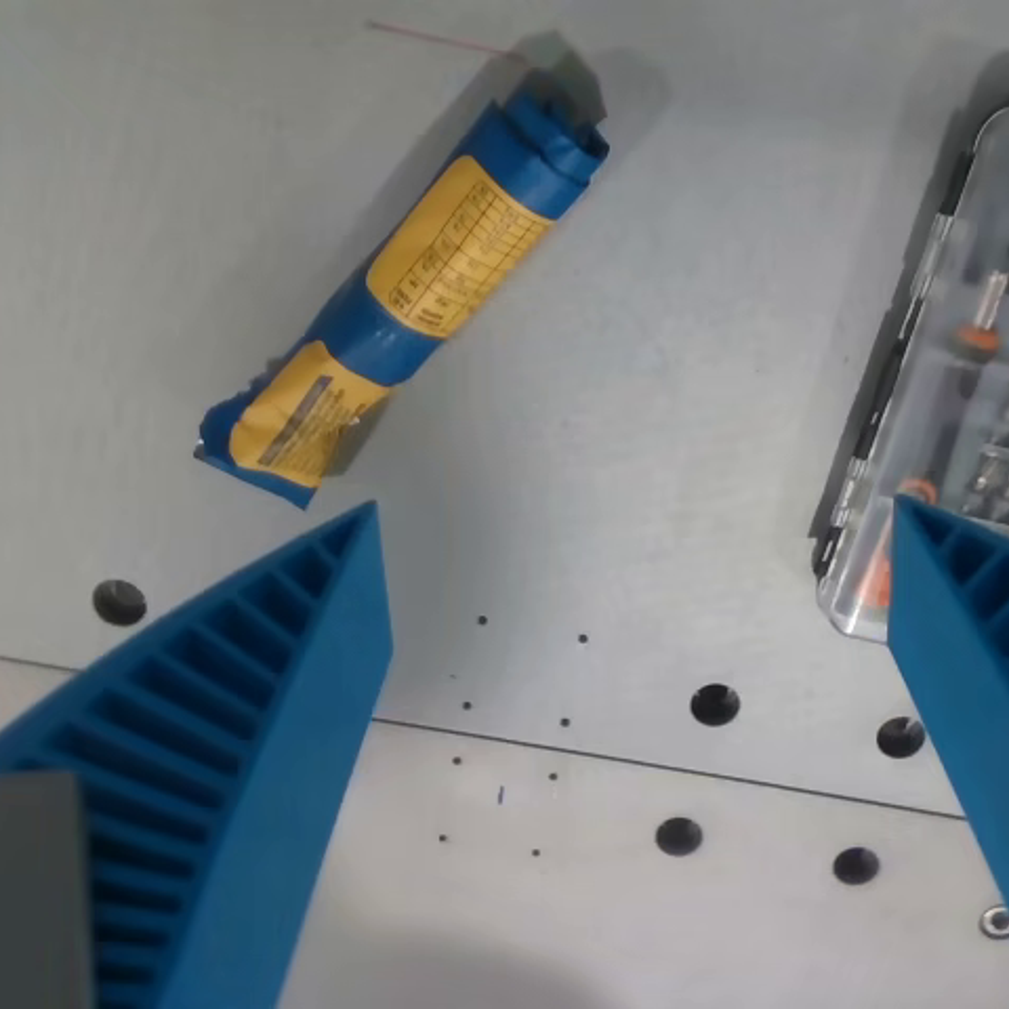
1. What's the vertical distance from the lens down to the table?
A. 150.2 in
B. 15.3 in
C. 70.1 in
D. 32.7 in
B
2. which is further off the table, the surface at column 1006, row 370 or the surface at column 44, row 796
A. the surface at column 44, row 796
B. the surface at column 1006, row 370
A
